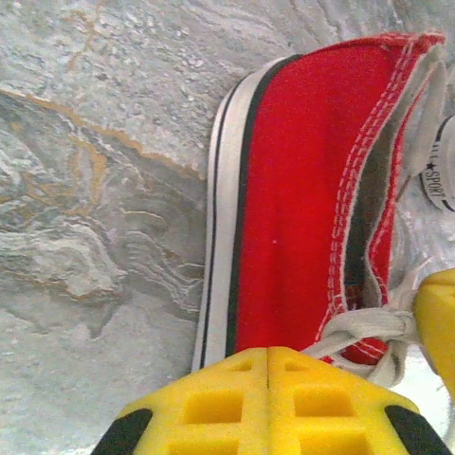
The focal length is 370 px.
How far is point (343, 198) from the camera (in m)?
0.112
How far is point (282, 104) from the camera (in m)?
0.122
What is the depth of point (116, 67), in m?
0.126
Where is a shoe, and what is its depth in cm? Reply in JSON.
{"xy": [307, 144], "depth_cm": 11.7}
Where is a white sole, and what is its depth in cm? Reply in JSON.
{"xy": [227, 166], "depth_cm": 13.3}
